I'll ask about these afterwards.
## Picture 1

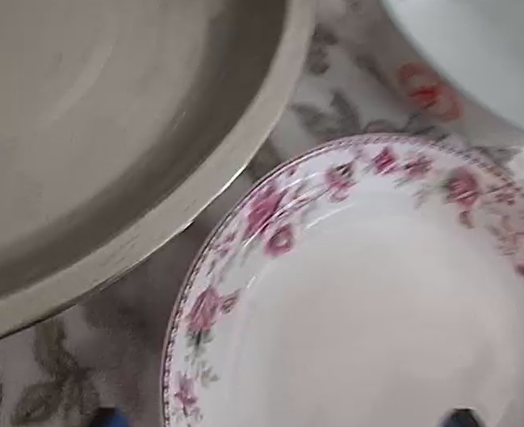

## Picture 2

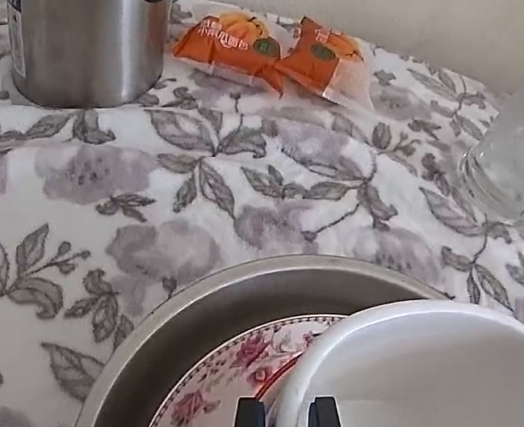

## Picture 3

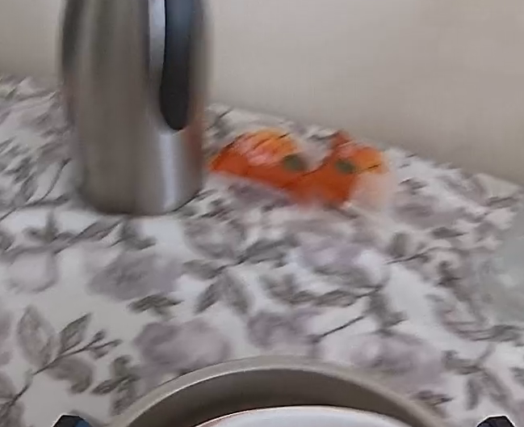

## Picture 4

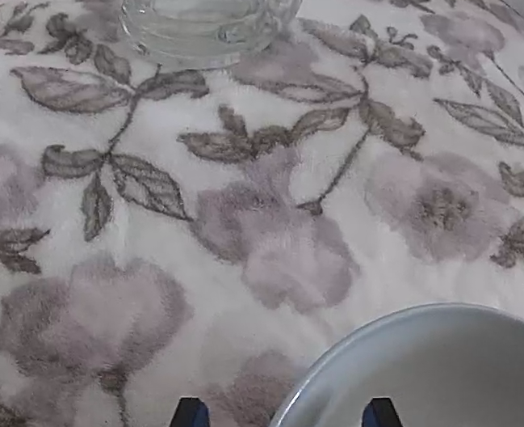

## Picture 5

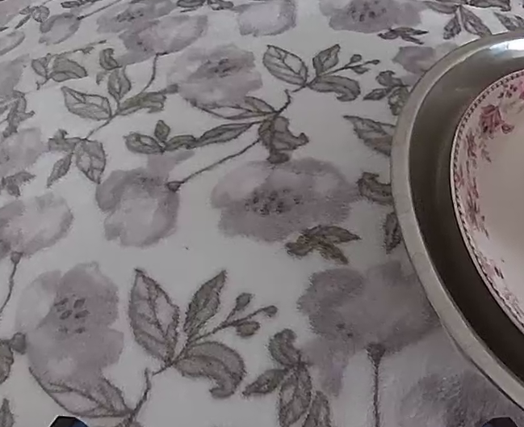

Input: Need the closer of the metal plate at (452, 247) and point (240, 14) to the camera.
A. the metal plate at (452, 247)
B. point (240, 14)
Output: A.
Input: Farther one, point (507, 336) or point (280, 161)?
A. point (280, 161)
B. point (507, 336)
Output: A.
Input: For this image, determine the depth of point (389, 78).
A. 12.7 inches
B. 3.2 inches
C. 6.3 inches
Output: A.
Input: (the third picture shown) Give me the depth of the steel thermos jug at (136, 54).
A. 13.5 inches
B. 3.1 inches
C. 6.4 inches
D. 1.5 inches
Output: A.
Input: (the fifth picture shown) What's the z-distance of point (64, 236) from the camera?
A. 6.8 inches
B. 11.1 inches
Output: B.
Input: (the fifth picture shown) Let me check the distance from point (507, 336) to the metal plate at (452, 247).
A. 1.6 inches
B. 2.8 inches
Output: A.
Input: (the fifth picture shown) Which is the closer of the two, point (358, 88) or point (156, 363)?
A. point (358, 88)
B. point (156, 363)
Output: B.
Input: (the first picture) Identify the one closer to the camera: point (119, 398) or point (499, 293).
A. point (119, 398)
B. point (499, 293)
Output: A.
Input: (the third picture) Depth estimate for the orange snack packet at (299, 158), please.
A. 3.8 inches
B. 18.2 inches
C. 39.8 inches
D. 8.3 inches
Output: B.
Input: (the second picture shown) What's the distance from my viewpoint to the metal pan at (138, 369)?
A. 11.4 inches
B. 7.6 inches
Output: B.
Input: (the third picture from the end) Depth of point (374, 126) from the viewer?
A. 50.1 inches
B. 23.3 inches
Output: B.
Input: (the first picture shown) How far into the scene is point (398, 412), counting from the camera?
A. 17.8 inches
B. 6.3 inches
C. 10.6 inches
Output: B.
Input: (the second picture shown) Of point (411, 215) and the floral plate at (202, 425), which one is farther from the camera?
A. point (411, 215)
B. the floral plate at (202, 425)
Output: A.
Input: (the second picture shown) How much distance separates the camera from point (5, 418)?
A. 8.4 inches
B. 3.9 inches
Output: A.
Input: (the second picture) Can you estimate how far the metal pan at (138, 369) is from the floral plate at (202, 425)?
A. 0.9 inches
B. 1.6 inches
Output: B.
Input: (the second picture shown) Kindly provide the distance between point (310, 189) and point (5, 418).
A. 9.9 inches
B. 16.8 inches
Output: A.
